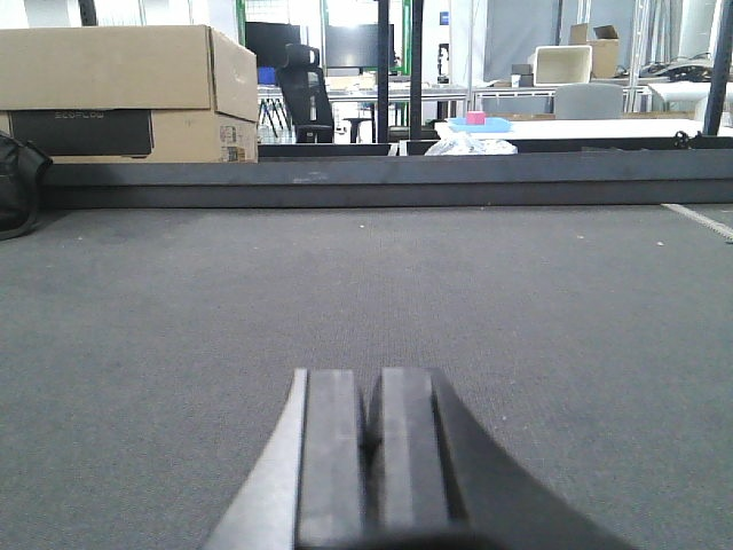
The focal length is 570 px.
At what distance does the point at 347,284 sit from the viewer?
2.000 feet

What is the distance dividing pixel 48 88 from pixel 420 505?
101.9 cm

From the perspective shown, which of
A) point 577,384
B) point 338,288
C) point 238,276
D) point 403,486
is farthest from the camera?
point 238,276

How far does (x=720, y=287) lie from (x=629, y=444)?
30.9 cm

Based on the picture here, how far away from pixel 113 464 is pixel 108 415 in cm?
5.8

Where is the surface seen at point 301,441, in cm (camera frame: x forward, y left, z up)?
(8.9, 1.0, -2.9)

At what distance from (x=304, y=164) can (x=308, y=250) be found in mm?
245

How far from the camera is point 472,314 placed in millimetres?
535

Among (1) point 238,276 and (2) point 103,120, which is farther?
(2) point 103,120

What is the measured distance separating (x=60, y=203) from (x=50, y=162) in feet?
0.410

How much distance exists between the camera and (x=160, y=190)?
3.045ft

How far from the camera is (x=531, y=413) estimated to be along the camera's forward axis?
38.9 centimetres

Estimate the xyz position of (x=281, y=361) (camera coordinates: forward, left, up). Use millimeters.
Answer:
(459, 66, -85)

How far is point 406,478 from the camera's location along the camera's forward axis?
0.081 m

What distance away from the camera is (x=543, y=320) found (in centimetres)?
52.0

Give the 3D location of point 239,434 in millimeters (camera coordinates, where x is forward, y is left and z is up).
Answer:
(371, 80, -116)

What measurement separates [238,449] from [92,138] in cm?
74.3

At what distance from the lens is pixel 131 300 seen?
0.584 metres

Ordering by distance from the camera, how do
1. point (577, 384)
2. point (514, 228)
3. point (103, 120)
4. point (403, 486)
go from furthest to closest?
point (103, 120) → point (514, 228) → point (577, 384) → point (403, 486)

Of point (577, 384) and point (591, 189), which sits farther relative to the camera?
point (591, 189)

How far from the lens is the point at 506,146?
1.564m

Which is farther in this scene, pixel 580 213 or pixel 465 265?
pixel 580 213

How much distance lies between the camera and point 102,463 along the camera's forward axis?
1.142 ft
